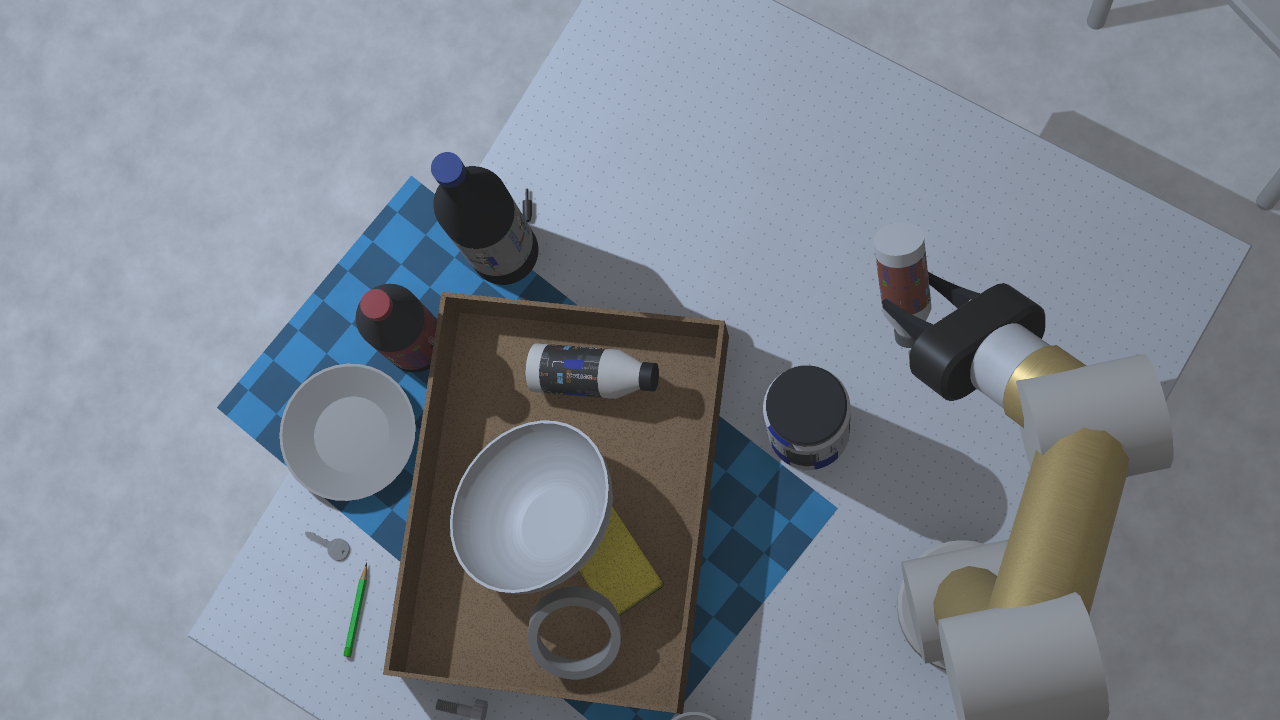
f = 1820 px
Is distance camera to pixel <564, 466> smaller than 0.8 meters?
Nope.
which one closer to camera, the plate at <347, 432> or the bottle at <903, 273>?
The bottle.
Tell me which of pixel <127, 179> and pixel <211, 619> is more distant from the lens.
Pixel <127, 179>.
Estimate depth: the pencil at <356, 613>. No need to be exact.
1.9 meters.
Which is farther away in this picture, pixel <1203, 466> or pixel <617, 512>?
Pixel <1203, 466>.
